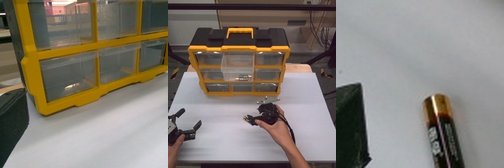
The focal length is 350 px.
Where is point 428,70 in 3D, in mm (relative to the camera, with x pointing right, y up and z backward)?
(6, 8, -200)

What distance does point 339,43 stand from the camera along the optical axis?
22.6cm

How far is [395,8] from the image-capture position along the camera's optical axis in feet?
0.756

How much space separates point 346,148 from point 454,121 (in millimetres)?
93

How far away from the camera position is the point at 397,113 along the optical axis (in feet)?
0.629

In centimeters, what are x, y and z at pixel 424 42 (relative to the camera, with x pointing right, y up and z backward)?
(0.3, 2.6, -21.1)

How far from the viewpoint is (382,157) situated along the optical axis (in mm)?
181

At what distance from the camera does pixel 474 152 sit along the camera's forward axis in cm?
17.0

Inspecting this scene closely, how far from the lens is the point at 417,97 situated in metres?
0.193

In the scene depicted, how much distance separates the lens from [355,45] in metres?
0.223

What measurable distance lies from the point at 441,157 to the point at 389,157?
0.104ft

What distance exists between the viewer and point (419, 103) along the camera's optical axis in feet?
0.628

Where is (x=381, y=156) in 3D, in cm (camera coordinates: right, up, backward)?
(-1.9, -3.7, -18.2)

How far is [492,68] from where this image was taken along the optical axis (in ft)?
0.627
